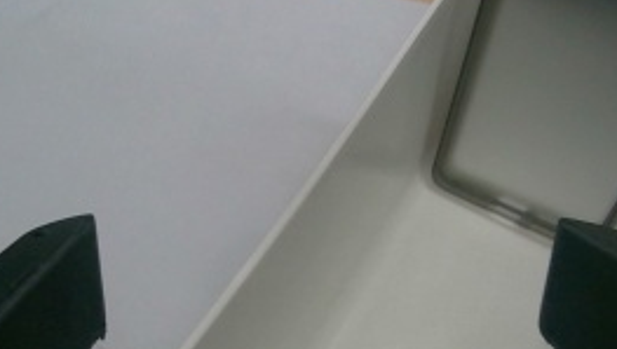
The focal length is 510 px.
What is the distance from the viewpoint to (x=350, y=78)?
32.9cm

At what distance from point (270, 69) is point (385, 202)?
0.143 meters

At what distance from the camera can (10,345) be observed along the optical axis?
61 millimetres

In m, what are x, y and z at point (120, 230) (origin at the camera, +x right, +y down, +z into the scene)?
(-0.102, 0.030, 0.268)

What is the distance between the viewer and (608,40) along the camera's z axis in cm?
19.2

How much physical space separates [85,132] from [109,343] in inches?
5.88

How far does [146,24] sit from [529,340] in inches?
13.04

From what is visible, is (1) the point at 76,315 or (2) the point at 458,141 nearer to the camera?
(1) the point at 76,315

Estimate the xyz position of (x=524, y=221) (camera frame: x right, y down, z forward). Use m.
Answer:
(0.099, 0.022, 0.242)

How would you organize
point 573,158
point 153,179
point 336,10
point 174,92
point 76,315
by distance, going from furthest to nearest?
point 336,10 > point 174,92 > point 153,179 > point 573,158 > point 76,315

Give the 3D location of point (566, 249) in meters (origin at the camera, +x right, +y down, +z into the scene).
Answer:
(0.045, 0.013, 0.091)

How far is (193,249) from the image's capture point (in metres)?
0.257

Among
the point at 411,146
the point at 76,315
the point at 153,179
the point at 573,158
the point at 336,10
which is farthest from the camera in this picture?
the point at 336,10

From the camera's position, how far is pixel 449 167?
0.255 m

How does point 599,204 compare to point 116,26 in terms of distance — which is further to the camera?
point 116,26

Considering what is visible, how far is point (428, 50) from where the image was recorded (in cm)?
20.9

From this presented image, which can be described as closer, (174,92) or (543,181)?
(543,181)

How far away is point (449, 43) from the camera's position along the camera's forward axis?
0.743 ft

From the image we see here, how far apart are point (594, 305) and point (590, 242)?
0.40 inches

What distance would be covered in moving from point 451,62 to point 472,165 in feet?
0.162

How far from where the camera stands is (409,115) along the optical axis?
8.64 inches

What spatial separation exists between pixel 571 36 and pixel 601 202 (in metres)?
0.070

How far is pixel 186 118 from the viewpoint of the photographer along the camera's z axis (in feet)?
1.048
